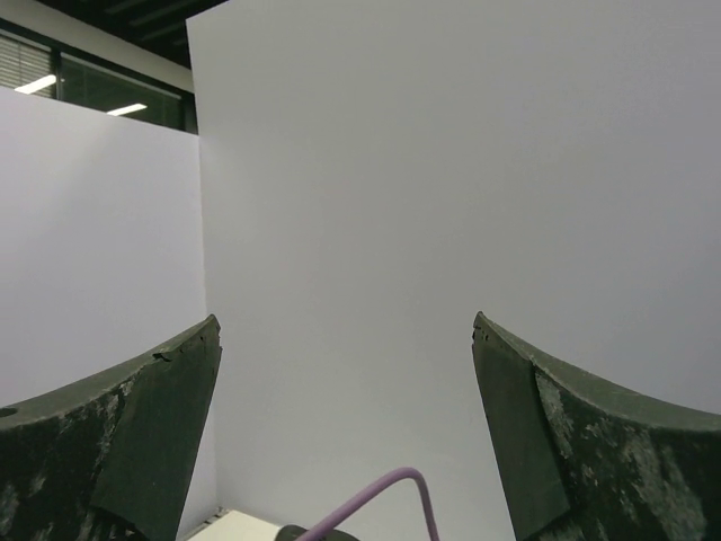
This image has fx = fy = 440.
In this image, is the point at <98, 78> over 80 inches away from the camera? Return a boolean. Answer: true
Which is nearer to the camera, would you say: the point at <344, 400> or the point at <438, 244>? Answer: the point at <438, 244>
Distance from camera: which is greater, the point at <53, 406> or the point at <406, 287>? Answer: the point at <406, 287>
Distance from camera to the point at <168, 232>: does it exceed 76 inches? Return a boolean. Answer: false
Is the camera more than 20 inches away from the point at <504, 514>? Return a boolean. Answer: true
